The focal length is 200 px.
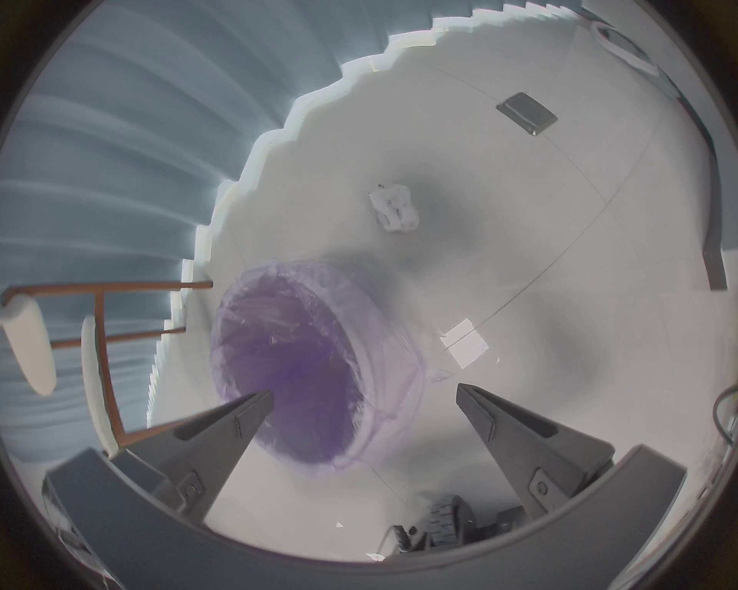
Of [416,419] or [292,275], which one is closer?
[292,275]

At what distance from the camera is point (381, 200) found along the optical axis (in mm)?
307

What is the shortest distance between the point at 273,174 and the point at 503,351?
0.731 m

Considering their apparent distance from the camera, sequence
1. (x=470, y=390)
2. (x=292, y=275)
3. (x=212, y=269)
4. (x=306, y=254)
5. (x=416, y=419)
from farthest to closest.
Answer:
1. (x=212, y=269)
2. (x=306, y=254)
3. (x=416, y=419)
4. (x=292, y=275)
5. (x=470, y=390)

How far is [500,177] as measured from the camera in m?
0.313

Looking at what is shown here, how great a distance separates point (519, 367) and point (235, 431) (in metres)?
0.414

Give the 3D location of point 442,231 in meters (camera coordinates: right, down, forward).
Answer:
(0.142, -0.120, 0.355)

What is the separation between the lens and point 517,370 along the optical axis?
29.8 cm

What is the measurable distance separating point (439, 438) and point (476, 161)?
576 mm

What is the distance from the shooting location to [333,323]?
0.546 ft

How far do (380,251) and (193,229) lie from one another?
72.8cm

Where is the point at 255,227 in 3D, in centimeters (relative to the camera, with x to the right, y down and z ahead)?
(-33.3, -19.8, 52.1)

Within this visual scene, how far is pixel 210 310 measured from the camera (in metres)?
0.599

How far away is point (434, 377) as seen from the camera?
1.163 ft

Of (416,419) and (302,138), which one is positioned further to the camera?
(302,138)

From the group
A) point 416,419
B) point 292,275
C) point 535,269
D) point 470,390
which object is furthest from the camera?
point 416,419

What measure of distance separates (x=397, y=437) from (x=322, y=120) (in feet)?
2.786

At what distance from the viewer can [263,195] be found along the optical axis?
0.517 metres

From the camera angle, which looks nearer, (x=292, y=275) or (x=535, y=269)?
(x=292, y=275)

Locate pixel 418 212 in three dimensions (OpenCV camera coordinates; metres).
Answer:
(0.101, -0.164, 0.370)

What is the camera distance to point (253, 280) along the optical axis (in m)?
0.193

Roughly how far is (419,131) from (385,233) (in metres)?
0.262

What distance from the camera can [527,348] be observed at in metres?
0.293
